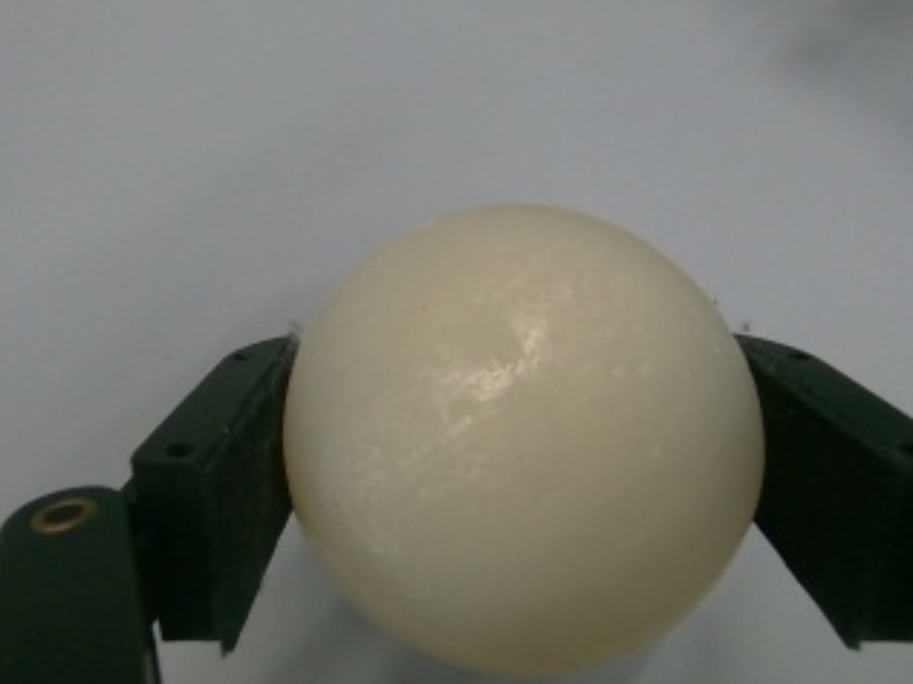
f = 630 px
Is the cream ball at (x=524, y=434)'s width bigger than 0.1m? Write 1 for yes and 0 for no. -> 0
